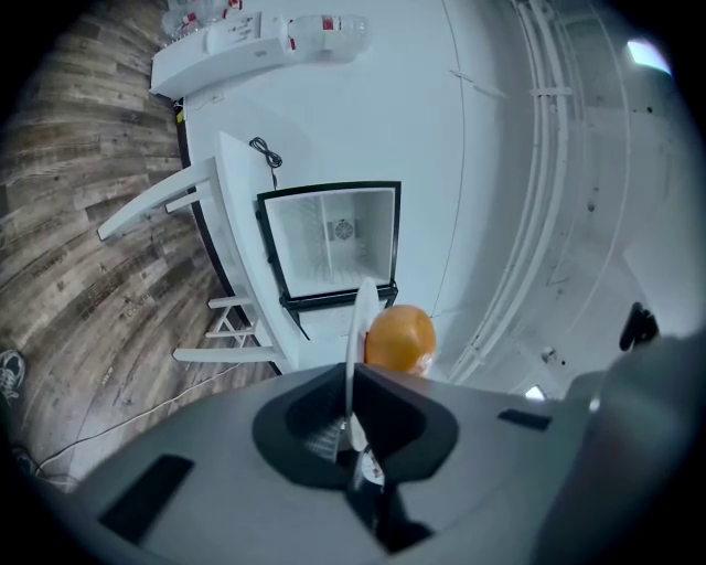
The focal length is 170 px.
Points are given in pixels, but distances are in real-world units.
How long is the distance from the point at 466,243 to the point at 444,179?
0.673 m

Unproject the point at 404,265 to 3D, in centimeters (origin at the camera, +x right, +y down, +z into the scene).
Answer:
(46.2, -15.6, 144.0)

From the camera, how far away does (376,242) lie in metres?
0.717

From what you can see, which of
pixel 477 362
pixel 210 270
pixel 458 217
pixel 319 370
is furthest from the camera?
pixel 477 362

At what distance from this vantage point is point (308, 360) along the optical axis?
6.245 feet

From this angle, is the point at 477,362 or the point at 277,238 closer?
the point at 277,238

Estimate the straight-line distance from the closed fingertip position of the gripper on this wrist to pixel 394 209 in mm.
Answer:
527

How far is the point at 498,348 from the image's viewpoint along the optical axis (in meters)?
1.747

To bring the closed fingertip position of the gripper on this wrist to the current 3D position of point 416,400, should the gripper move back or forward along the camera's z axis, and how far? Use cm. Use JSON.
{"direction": "back", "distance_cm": 4.8}

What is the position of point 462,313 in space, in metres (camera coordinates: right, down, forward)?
(1.493, 0.422, 1.993)

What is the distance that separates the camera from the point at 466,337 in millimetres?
2113

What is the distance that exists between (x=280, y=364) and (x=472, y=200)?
2.719m

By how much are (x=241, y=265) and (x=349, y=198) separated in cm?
49.9

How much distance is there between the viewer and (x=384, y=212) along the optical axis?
585 millimetres

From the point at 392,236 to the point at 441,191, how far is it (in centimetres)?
97.5

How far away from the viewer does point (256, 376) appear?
1.465 meters

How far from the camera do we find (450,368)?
2449 mm

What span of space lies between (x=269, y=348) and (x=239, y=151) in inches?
29.85

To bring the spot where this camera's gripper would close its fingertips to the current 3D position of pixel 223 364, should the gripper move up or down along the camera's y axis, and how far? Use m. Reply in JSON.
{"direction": "down", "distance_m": 0.581}

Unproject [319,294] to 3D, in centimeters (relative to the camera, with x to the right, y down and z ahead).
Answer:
(-13.1, 4.5, 65.0)

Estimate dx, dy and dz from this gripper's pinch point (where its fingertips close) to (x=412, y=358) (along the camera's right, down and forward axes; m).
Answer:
(0.045, 0.013, 0.025)

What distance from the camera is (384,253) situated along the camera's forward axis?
0.658 metres

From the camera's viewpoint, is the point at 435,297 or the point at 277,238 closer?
the point at 277,238

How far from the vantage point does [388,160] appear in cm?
95.8

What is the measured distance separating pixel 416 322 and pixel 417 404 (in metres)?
0.091

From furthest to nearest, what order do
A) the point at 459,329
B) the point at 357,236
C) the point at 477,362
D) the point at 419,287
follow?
the point at 459,329
the point at 477,362
the point at 419,287
the point at 357,236

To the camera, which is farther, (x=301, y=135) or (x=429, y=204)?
(x=429, y=204)
